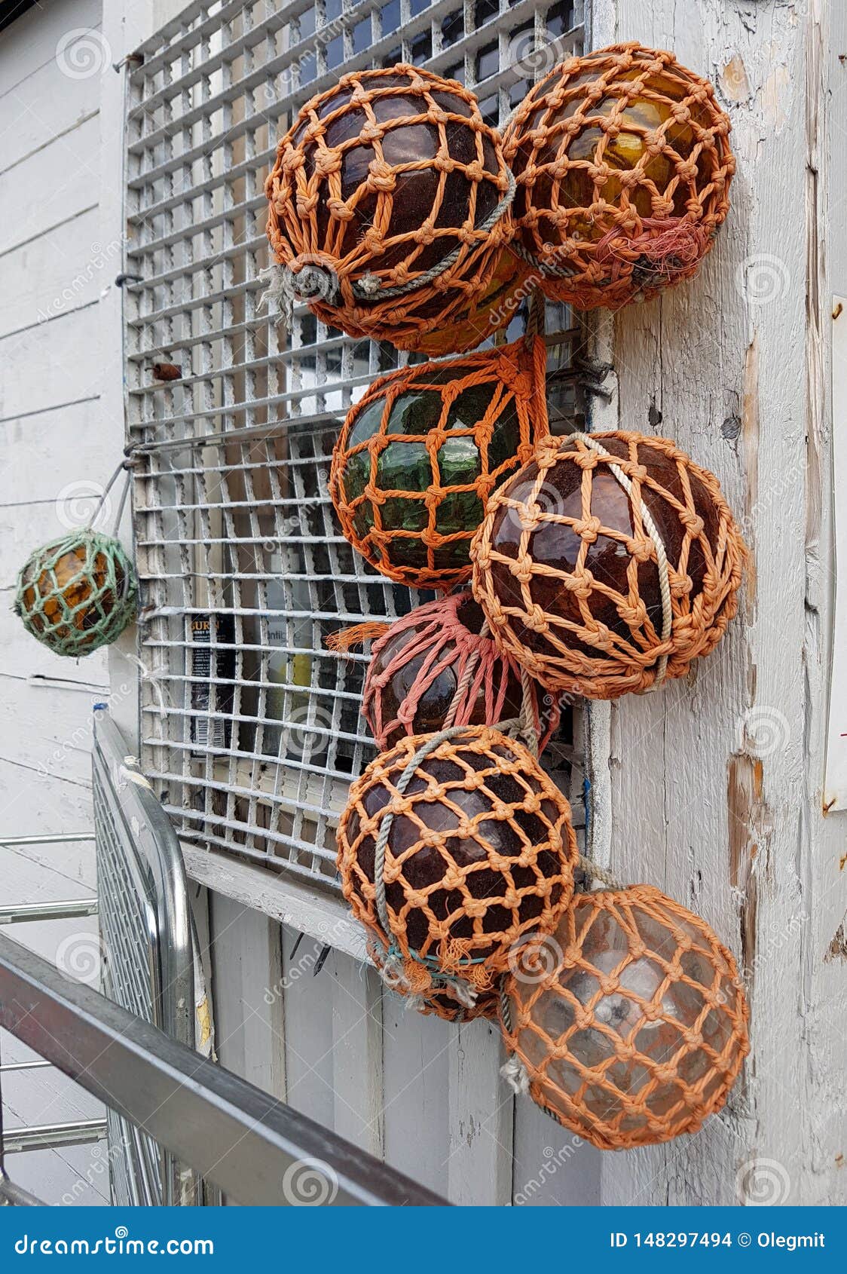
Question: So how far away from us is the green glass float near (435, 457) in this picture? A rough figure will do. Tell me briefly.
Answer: The distance between the lens and the green glass float near (435, 457) is 0.95m.

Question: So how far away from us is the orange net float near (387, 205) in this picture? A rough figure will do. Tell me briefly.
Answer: The distance between the lens and the orange net float near (387, 205) is 0.81m.

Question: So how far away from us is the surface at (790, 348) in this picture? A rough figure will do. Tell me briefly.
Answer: The distance between the lens and the surface at (790, 348) is 0.93m.

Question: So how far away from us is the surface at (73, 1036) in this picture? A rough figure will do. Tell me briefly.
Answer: The distance between the lens and the surface at (73, 1036) is 0.90m.

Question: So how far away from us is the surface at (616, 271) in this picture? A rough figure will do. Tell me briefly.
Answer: The distance between the lens and the surface at (616, 271) is 0.86m.

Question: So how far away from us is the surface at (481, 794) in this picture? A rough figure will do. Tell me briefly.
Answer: The distance between the lens and the surface at (481, 794) is 0.85m.

